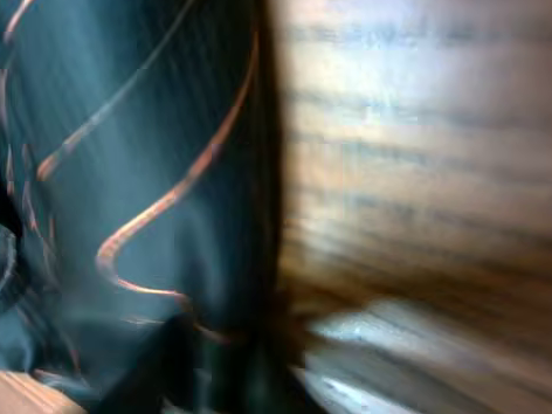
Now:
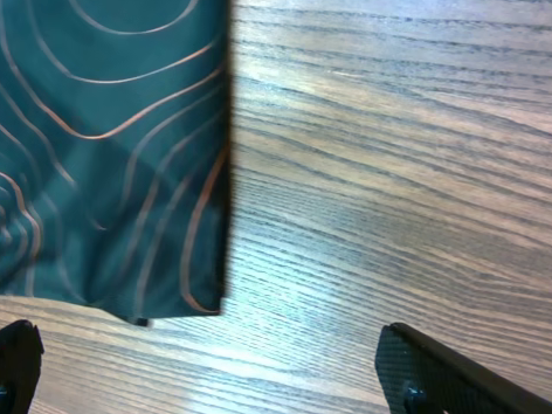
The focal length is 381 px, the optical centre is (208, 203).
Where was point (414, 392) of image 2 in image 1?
on the gripper
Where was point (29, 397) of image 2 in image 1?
on the gripper
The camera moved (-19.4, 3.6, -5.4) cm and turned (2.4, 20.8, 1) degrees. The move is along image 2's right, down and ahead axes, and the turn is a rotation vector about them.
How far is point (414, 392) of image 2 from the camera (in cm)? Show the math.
Same point in image 1: it moves with the camera, so can't triangulate
Depth ≈ 8.0 cm
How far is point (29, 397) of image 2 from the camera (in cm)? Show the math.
Same point in image 1: it moves with the camera, so can't triangulate
Depth ≈ 9.0 cm
